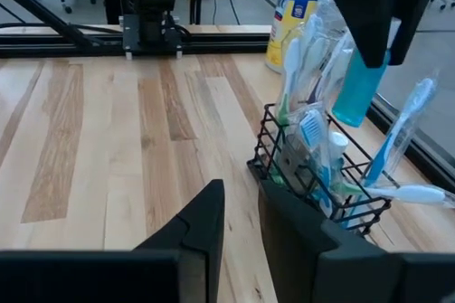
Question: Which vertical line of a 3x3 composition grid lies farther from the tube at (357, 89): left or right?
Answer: left

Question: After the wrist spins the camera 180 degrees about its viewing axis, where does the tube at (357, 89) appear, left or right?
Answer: left

